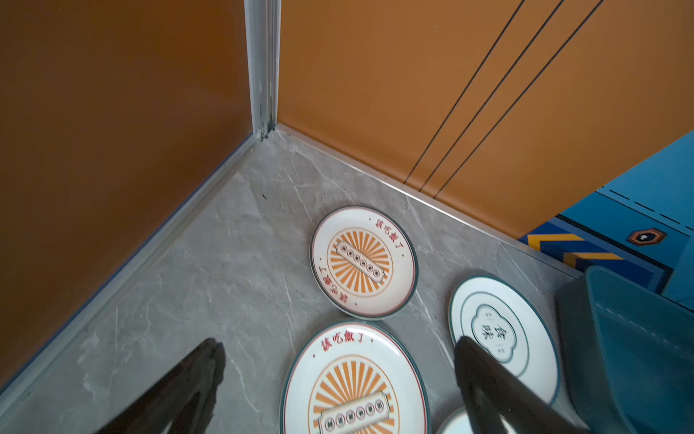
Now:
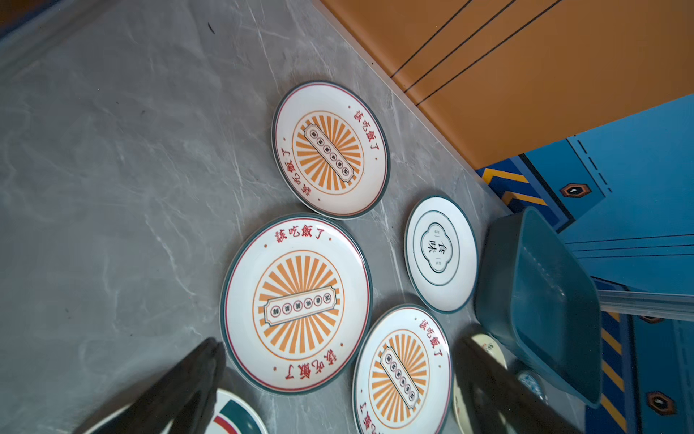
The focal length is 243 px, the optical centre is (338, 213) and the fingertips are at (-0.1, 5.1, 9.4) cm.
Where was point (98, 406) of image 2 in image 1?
out of view
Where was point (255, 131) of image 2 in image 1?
[298, 258]
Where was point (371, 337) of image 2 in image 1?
out of view
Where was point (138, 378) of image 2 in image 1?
out of view
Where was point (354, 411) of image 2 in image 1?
out of view
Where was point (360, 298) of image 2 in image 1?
[414, 403]
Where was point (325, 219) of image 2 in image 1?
[363, 322]
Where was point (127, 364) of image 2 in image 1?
out of view
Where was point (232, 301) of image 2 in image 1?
[290, 416]
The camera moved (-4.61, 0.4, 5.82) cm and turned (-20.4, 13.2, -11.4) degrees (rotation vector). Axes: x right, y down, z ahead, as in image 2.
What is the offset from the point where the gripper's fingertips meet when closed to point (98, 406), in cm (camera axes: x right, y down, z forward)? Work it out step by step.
Same point in image 1: out of view, so can't triangulate
Depth ≈ 19.2 cm
Right of the camera ≈ -18.9 cm
Down from the camera ≈ 14.3 cm
From the fingertips = (right, down, depth) - fingertips = (-18.9, 14.3, 19.2) - (-0.1, 5.1, 9.4) = (-18.8, 9.2, 9.8) cm
Between the fingers? no
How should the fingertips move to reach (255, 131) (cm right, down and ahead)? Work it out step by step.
Same point in image 1: (298, 258)
Lens distortion: small, but non-square pixels can throw off triangulation
Depth ≈ 29.3 cm
Right of the camera ≈ -10.0 cm
Down from the camera ≈ -9.1 cm
From the fingertips = (right, down, depth) - fingertips = (-10.0, -9.1, 29.3) - (-0.1, 5.1, 9.4) = (-9.9, -14.2, 19.9) cm
Between the fingers? no
